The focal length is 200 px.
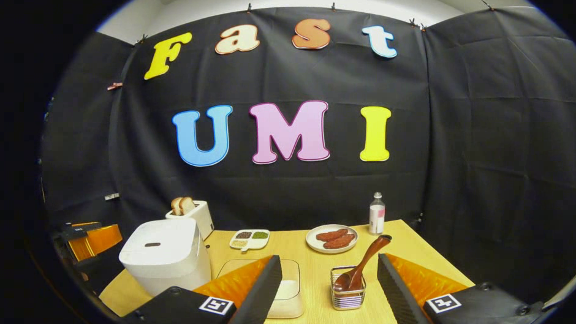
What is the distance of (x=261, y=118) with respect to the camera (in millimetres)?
896

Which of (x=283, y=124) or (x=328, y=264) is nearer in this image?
(x=328, y=264)

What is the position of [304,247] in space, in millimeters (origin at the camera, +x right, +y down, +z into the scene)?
(50, 360, 669)

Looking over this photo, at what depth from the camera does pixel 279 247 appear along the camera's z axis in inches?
27.12

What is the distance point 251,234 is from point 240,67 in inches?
35.35

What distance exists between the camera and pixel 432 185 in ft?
2.885

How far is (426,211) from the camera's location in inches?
35.58

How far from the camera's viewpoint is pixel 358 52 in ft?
2.848

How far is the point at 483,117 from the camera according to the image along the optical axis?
0.562m

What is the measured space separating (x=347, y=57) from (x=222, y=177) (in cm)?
93.6

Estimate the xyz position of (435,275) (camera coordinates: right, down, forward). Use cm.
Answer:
(8.3, 7.8, 7.3)

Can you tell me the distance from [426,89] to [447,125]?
0.291 m

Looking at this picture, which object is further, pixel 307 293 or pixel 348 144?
pixel 348 144

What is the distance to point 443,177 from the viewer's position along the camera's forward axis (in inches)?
31.99

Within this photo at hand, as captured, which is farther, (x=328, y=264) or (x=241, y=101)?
(x=241, y=101)

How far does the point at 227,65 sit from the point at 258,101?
307 mm

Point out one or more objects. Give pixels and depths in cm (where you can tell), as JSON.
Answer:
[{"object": "wooden spoon", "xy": [364, 263], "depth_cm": 37.0}, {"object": "wire chopstick holder", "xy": [347, 296]}]

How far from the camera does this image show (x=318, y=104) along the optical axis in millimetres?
890
